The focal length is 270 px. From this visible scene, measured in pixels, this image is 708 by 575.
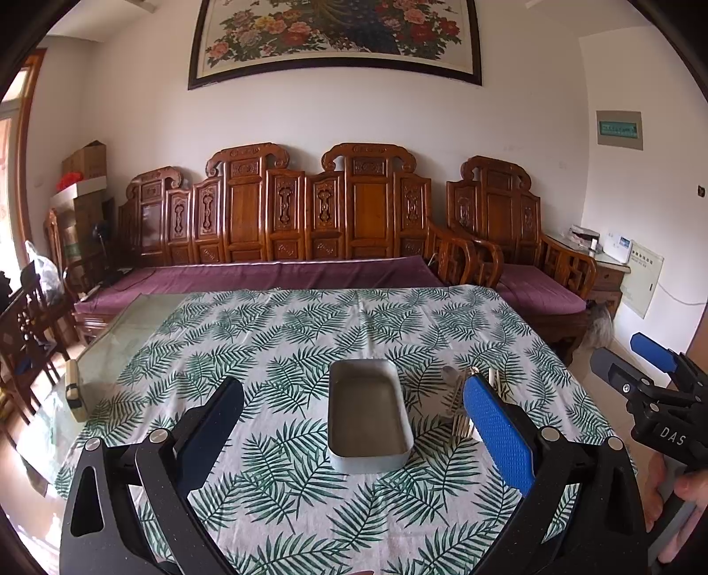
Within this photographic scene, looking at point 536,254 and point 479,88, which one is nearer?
point 479,88

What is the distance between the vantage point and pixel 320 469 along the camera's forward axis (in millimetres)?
348

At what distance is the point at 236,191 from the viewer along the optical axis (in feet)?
4.450

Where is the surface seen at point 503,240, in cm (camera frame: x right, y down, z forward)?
(92.4, -37.2, 146.6)

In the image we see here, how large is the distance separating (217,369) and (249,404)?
0.132 meters

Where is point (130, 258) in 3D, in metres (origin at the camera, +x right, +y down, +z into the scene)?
(-1.535, -0.291, 1.391)

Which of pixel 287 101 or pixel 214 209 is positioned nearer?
pixel 287 101

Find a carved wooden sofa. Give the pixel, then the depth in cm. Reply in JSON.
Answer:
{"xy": [283, 248], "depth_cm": 145.5}

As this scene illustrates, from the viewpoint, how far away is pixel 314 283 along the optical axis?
3.878 feet

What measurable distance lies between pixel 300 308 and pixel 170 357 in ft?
1.275

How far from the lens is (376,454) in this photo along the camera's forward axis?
0.371m

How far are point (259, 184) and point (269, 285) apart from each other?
62.9 centimetres

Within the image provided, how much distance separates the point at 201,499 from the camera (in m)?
0.270

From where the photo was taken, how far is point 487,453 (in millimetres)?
356

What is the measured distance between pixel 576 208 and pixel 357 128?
1.696 metres

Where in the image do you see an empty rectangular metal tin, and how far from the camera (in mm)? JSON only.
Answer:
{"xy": [366, 414], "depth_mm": 445}

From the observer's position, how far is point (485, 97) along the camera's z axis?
1176 mm

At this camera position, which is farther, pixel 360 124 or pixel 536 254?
pixel 536 254

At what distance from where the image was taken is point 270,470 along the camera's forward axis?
13.25 inches
